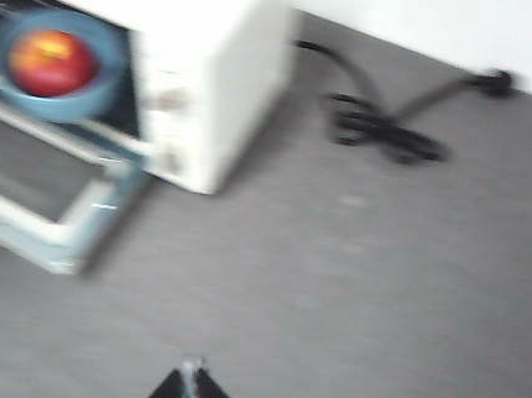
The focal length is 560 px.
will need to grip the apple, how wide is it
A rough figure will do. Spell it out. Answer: Six centimetres
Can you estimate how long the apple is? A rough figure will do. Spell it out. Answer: Nine centimetres
